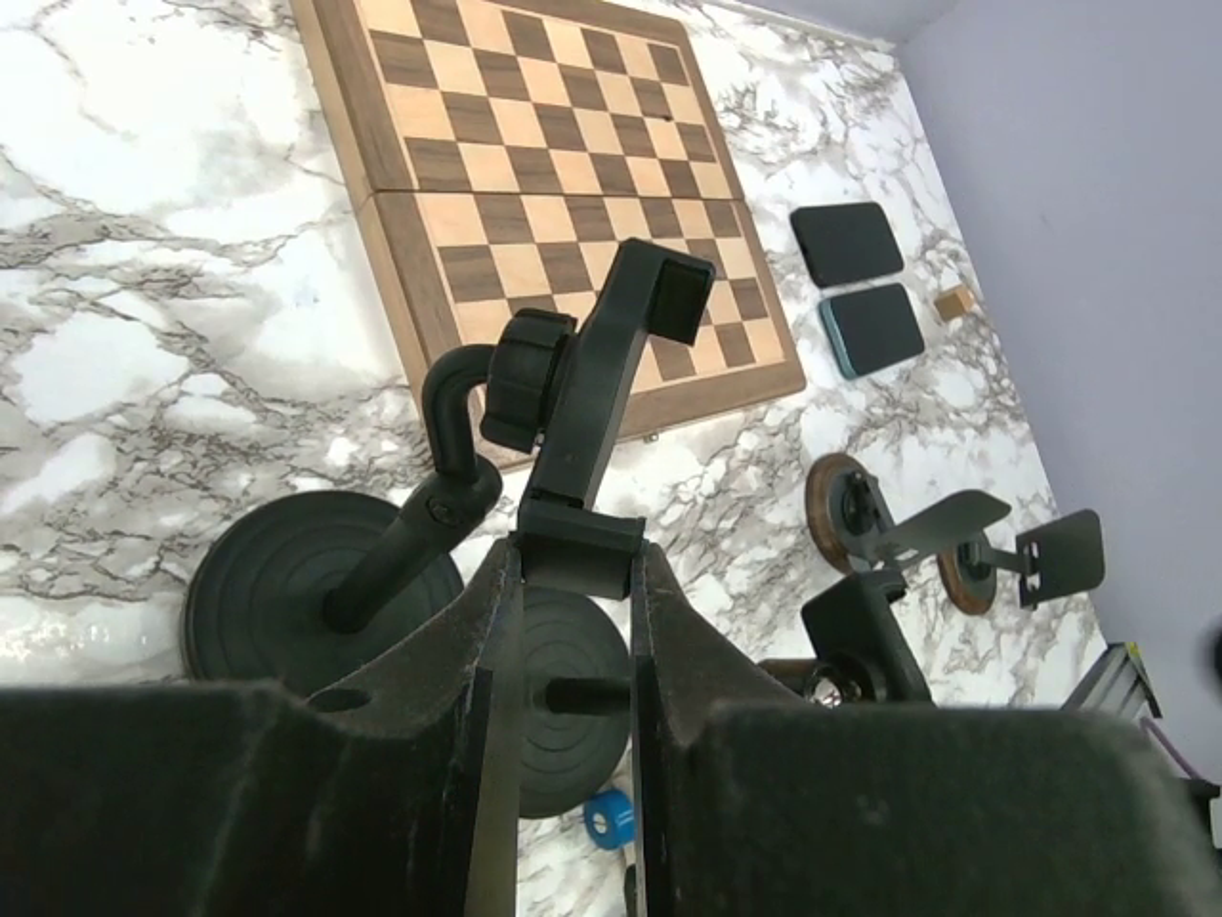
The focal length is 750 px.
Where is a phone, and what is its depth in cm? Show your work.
Pixel: (871, 325)
Edge pixels: (859, 293), (885, 367)
Span in pixels = sqrt((885 - 859)^2 + (367 - 293)^2) = 78 px
True span ≈ 6.8 cm
Distance from the camera = focal length * true span / span in pixels = 750 * 6.8 / 78 = 65.4 cm
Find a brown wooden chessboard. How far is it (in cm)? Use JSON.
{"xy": [516, 134], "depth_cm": 41.9}
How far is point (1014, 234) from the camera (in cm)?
82.9
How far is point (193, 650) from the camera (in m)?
0.272
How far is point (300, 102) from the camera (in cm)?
36.9
